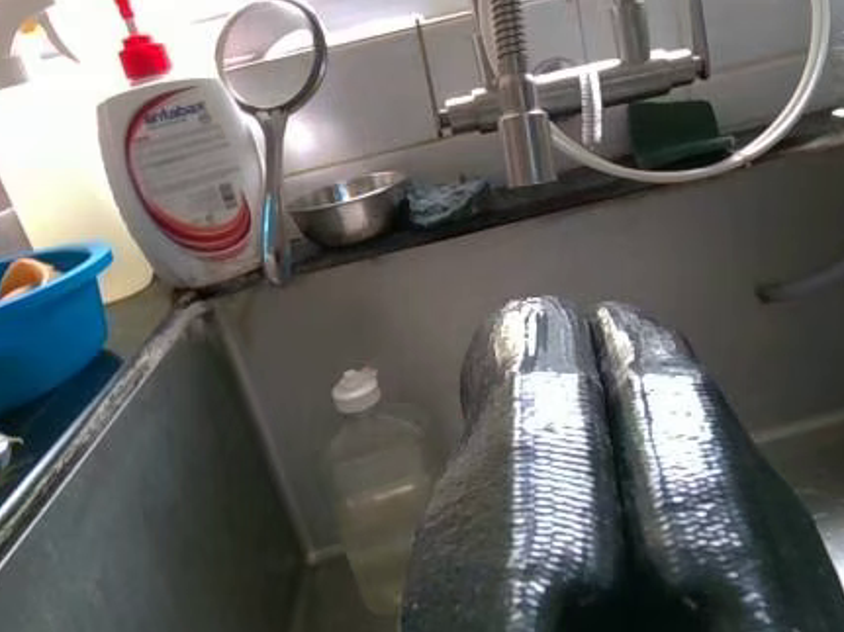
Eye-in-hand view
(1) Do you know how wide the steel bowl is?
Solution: Probably around 3 inches.
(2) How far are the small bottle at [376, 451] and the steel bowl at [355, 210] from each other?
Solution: Straight line: 6 inches.
